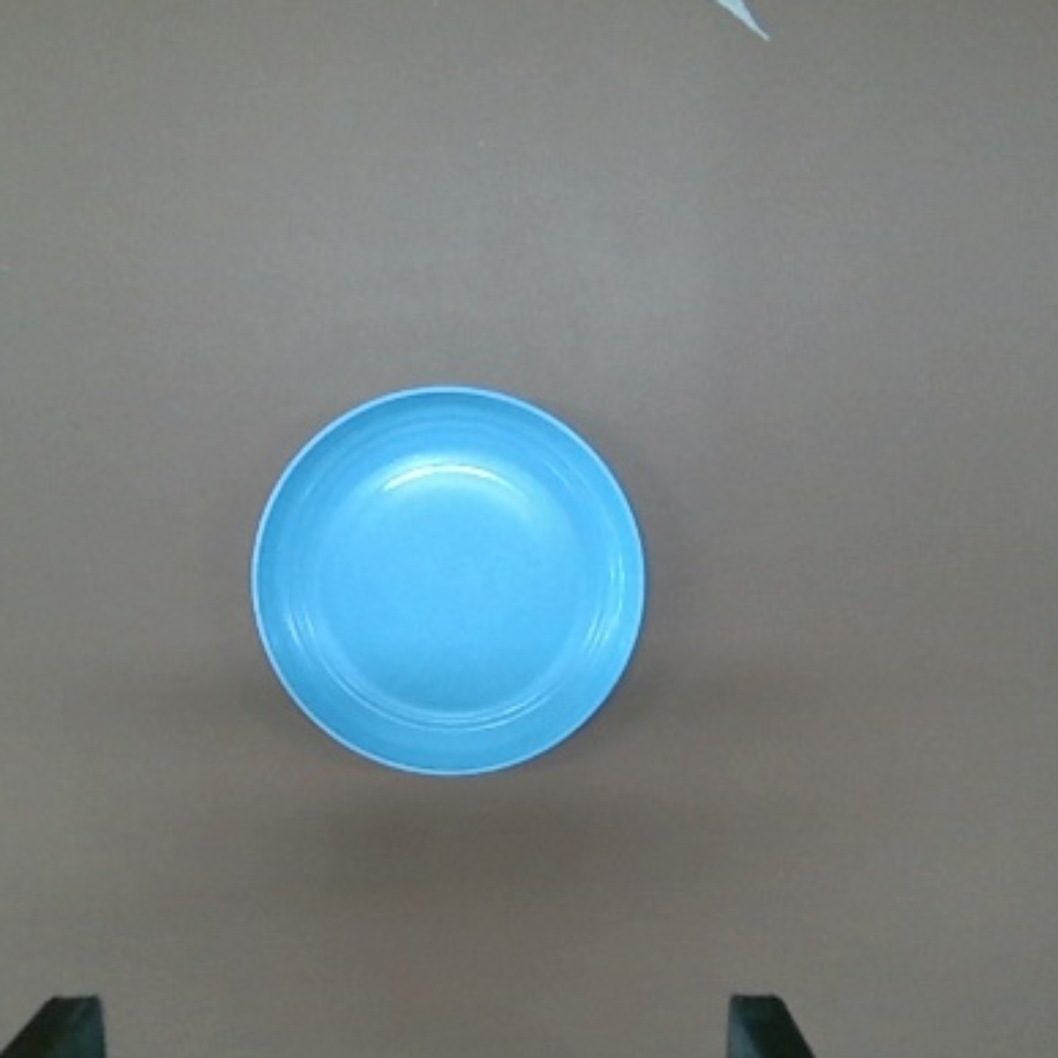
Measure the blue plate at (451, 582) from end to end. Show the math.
Real size ≈ 19.7 cm
Opposite edges: (252, 582), (644, 582)
Size in the image = 644 − 252 = 392 px
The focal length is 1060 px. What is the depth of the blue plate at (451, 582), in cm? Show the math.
Depth = focal length × real size ÷ size in the image = 1060 × 19.7 ÷ 392 = 53.3 cm
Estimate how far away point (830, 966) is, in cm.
58.3
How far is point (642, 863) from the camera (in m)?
0.575
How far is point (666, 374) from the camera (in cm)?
53.7
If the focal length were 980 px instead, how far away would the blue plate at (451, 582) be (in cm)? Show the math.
Depth = focal length × real size ÷ size in the image = 980 × 19.7 ÷ 392 = 49.2 cm
